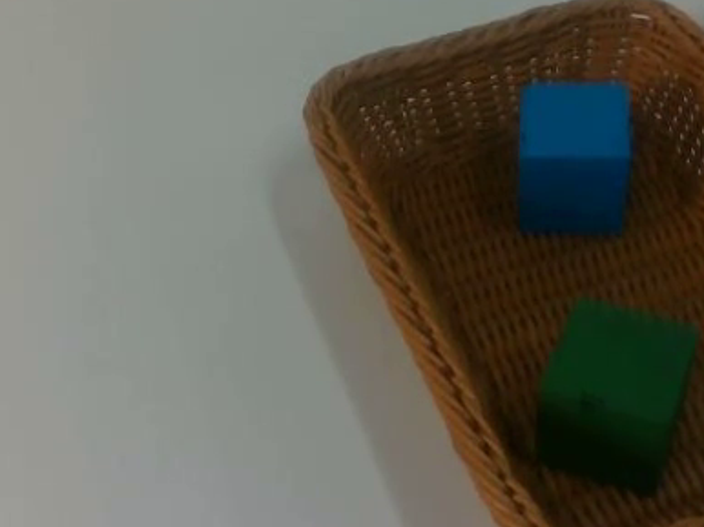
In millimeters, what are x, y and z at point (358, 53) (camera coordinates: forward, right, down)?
(653, 4, -121)

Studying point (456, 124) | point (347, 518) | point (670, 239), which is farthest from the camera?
point (456, 124)

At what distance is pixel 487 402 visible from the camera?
0.464 metres

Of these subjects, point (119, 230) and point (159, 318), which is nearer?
point (159, 318)

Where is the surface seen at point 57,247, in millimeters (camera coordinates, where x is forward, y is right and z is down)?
(565, -145, -8)

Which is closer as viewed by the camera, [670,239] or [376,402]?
[376,402]

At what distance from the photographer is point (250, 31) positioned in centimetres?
67.6

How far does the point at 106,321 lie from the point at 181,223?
0.069 meters

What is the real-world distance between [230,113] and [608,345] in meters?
0.289

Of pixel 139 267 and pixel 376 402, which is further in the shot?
pixel 139 267

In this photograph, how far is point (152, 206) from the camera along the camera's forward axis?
1.898 ft

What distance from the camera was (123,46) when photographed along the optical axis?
2.218ft

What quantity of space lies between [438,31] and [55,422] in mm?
321

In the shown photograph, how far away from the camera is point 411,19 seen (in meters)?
0.671

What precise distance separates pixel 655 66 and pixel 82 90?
12.48 inches

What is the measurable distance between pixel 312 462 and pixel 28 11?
15.14 inches

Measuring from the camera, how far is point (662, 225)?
20.73 inches

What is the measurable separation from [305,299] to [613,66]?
0.199 metres

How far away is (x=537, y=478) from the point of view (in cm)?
43.6

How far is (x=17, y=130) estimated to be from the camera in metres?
0.630

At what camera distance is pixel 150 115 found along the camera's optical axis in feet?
2.066

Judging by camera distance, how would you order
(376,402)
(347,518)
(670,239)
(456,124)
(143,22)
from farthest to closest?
(143,22), (456,124), (670,239), (376,402), (347,518)

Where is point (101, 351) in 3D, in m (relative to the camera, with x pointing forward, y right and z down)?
(0.515, -0.114, 0.040)
